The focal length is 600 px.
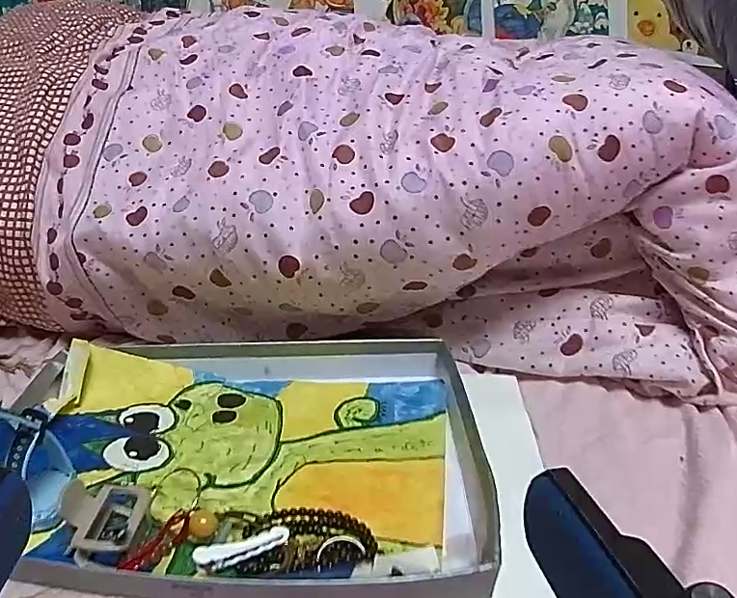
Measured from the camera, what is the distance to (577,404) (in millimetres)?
466

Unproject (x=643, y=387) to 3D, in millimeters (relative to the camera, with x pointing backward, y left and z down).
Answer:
(-468, -239, 74)

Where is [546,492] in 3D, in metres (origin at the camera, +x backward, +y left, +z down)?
(-0.106, -0.035, 0.036)

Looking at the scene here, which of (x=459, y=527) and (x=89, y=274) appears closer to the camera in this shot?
(x=459, y=527)

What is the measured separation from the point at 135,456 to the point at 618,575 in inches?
15.97

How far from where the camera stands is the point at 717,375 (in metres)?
0.423

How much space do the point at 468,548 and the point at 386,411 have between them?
151mm

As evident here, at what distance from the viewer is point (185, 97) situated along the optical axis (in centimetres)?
53.2

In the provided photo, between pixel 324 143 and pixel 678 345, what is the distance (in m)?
0.344

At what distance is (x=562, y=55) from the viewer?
0.523m

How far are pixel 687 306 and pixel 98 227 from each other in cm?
50.9

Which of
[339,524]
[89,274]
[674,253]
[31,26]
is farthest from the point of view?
[31,26]

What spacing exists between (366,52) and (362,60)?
21 millimetres

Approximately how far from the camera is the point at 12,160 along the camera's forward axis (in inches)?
20.24

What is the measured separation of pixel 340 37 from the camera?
1.917 ft

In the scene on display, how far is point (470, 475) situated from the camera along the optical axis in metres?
0.381

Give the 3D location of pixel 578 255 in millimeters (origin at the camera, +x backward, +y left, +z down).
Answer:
(-522, -194, -40)

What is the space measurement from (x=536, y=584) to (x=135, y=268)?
0.397 m

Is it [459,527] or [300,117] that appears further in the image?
[300,117]

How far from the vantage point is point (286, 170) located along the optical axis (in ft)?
1.544

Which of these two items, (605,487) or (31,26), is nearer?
(605,487)

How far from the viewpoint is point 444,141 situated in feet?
1.458

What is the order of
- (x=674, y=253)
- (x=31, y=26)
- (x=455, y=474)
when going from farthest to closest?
1. (x=31, y=26)
2. (x=674, y=253)
3. (x=455, y=474)
